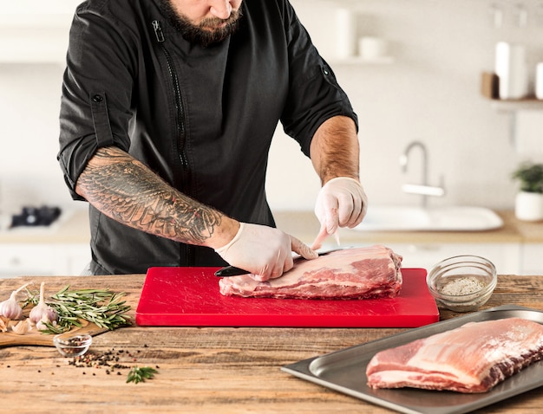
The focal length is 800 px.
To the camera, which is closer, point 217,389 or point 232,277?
point 217,389

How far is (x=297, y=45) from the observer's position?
268 centimetres

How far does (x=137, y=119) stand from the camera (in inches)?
95.8

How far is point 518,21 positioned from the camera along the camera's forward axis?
4.50 m

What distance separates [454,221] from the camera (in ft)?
14.4

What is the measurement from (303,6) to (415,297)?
279 centimetres

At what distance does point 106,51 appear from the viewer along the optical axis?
7.41ft

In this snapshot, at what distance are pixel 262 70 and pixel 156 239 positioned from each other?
0.63 meters

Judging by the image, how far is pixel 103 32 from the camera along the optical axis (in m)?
2.27

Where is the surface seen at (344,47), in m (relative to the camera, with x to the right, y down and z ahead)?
(0.40, -0.88, 4.38)

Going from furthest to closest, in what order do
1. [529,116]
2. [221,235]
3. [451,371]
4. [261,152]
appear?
[529,116] > [261,152] > [221,235] > [451,371]

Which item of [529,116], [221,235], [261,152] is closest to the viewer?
[221,235]

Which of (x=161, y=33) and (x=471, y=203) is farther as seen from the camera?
(x=471, y=203)

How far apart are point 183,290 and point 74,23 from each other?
2.80 ft

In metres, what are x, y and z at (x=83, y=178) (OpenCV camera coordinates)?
(-0.51, -0.08, 2.15)

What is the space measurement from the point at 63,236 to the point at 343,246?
142 centimetres

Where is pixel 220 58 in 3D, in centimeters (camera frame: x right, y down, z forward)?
(-15, -45, 243)

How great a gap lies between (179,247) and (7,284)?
52cm

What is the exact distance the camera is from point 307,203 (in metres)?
4.70

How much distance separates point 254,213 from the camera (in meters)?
2.64

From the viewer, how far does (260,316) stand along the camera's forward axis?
189 centimetres

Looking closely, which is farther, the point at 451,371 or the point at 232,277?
the point at 232,277

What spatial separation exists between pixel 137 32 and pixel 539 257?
98.9 inches
